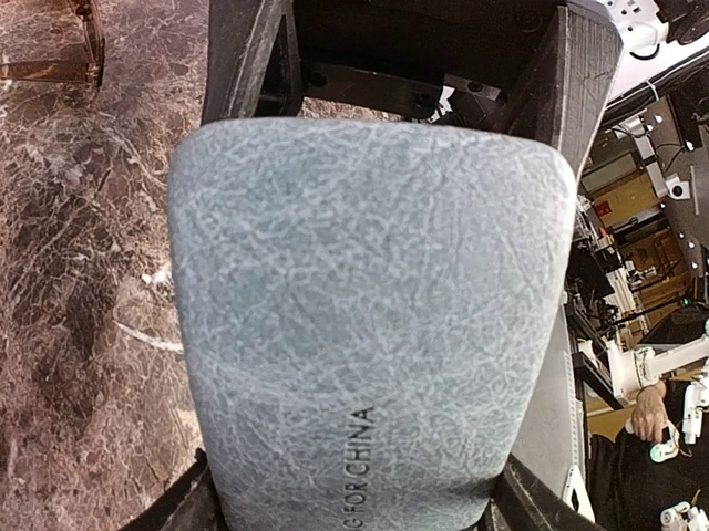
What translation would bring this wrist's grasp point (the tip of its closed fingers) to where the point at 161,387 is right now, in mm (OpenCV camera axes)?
(-96, 7, 79)

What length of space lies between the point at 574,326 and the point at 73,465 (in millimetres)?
813

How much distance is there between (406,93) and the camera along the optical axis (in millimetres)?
123

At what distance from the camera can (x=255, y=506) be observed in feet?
0.237

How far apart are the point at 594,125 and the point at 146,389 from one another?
207 millimetres

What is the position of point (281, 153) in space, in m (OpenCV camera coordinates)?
(-0.009, -0.015, 0.050)

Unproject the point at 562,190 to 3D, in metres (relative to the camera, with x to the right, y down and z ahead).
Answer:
(0.034, -0.012, 0.052)

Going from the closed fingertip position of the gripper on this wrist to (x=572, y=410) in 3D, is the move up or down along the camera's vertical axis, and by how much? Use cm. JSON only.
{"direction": "down", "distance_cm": 19.3}

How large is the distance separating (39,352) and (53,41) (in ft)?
0.710

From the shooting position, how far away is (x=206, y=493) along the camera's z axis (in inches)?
2.95

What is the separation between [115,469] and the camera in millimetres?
139

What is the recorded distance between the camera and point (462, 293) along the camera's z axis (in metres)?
0.056

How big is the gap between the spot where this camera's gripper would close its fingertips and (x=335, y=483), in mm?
27

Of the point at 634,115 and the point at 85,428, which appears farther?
the point at 634,115

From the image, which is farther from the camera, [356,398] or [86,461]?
[86,461]

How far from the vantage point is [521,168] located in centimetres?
5.1

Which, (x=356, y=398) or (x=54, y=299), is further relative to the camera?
(x=54, y=299)

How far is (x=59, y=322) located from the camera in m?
0.147

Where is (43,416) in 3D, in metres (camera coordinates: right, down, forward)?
(-0.137, 0.068, 0.125)

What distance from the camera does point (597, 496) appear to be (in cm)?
60.0

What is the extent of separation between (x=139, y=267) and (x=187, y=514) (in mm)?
153

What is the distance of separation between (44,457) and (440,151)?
0.191 m

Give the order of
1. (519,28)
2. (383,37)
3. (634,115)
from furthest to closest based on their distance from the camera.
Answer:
(634,115) > (383,37) > (519,28)

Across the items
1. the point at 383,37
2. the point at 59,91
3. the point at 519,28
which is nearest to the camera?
the point at 519,28

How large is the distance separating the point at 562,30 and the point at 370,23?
5.8 cm

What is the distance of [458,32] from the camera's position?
0.096 m

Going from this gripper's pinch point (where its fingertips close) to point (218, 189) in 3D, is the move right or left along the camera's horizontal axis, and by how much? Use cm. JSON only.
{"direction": "left", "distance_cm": 2.0}
